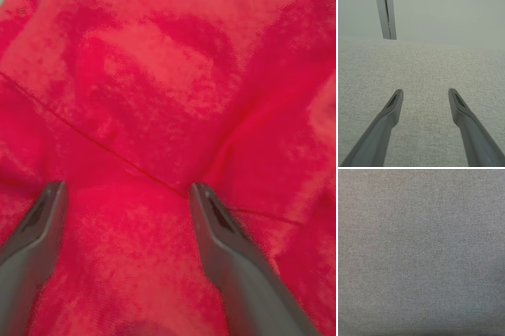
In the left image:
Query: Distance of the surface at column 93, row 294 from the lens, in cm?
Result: 8.2 centimeters
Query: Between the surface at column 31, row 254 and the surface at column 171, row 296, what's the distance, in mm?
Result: 40 millimeters
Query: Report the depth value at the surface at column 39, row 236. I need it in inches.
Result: 2.9 inches
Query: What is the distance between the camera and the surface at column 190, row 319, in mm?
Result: 82 millimeters
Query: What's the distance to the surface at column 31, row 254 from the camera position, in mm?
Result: 71 millimeters
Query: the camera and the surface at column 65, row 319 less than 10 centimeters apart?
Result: Yes
